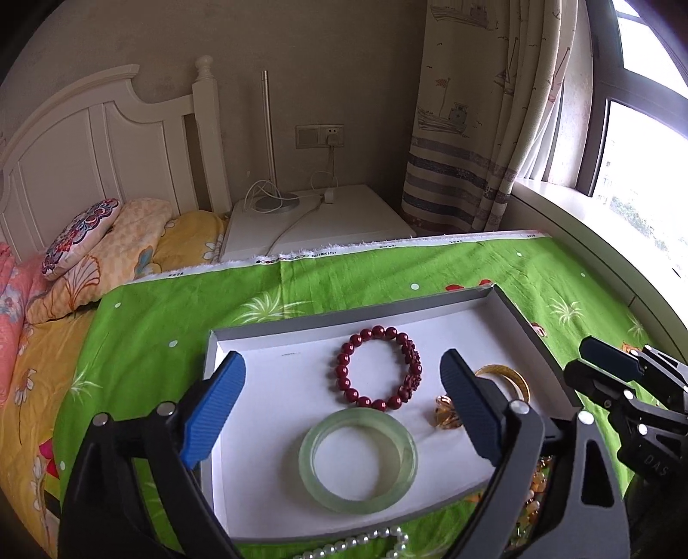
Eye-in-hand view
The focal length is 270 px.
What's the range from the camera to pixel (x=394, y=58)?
68.0 cm
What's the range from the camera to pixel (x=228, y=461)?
14.6 cm
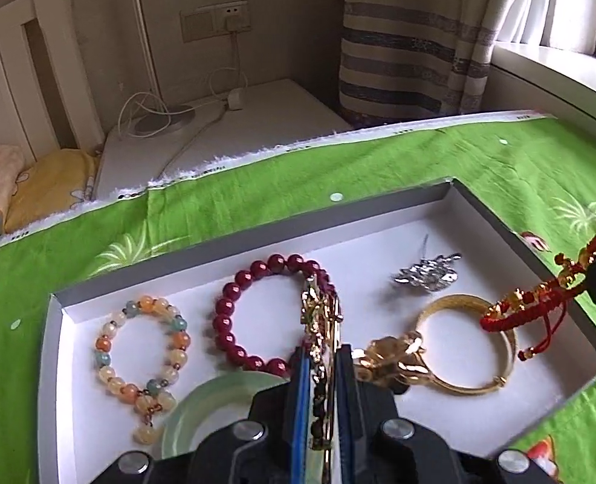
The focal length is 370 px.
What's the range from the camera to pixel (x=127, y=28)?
72.8 cm
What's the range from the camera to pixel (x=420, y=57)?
66.4 cm
